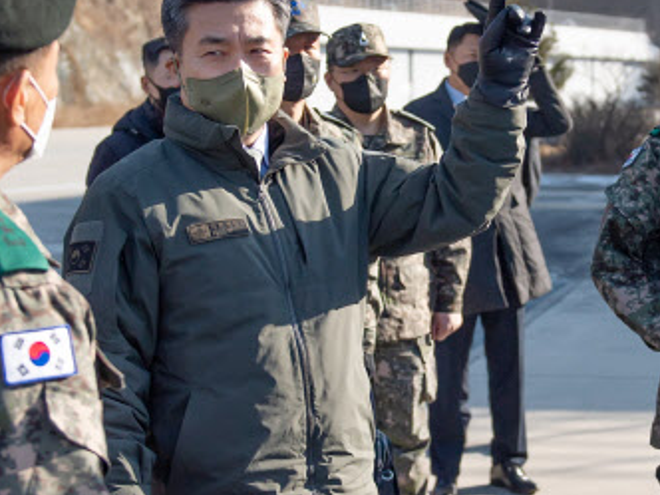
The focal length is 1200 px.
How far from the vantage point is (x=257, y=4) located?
2.34 meters

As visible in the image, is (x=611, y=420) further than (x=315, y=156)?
Yes

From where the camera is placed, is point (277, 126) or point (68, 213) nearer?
point (277, 126)

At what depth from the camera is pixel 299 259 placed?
2.27 m

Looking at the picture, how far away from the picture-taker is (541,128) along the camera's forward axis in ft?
17.9

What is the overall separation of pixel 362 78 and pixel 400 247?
1818 millimetres

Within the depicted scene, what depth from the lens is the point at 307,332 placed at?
88.3 inches

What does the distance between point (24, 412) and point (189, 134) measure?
102cm

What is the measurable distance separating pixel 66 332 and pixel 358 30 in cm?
302

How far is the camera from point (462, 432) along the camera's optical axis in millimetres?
4909

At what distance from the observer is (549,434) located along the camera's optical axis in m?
5.69

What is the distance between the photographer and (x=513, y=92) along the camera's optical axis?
2.23 metres

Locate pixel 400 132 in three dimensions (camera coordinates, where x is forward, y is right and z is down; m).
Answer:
(4.30, 0.25, -0.41)

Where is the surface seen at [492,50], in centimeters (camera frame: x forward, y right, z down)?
(221, 30, -36)

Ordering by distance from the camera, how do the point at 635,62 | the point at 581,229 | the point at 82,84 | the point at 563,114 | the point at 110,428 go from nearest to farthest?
the point at 110,428 → the point at 563,114 → the point at 581,229 → the point at 635,62 → the point at 82,84

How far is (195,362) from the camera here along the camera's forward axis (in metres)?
2.21

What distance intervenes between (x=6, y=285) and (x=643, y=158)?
1949 mm

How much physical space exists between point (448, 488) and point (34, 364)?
3.65 m

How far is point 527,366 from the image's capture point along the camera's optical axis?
7084 millimetres

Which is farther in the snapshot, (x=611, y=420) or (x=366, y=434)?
(x=611, y=420)

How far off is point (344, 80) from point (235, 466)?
7.47 ft

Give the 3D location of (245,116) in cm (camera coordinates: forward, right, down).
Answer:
(230, -16, -25)

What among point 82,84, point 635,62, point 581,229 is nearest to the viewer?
point 581,229
